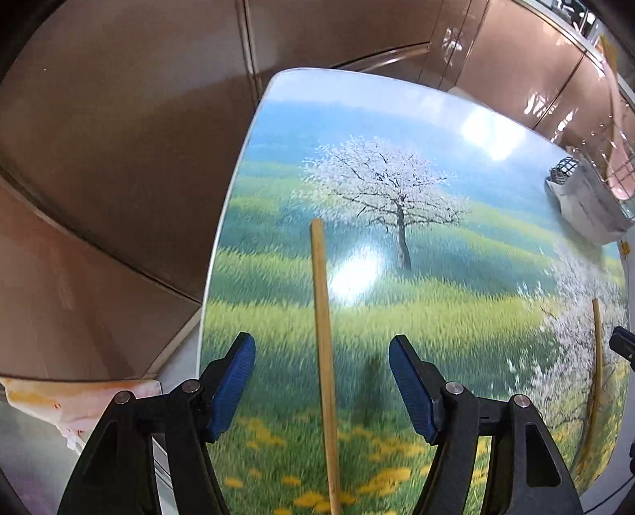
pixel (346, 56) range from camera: 31.1 cm.
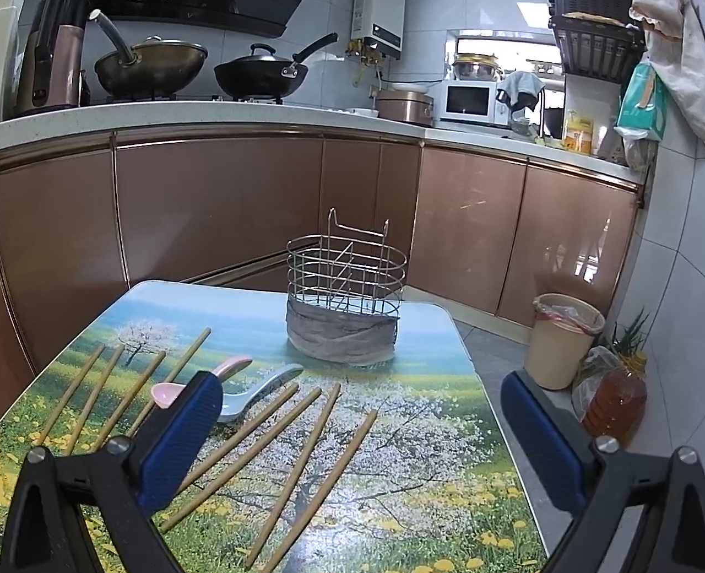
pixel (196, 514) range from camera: 21.7 cm.
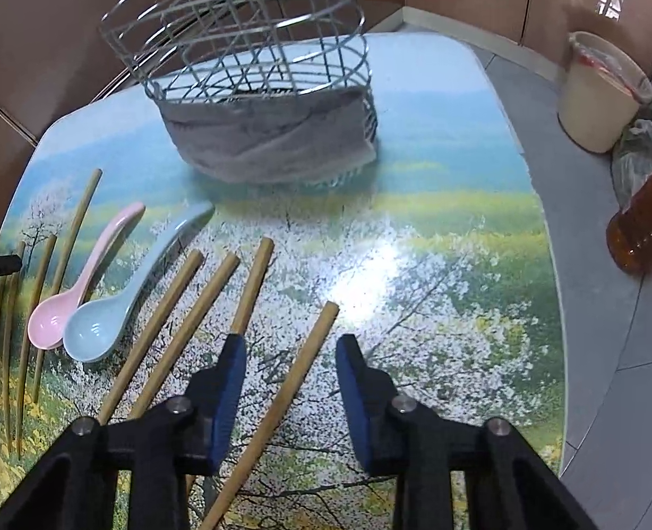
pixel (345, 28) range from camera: 76.9 cm.
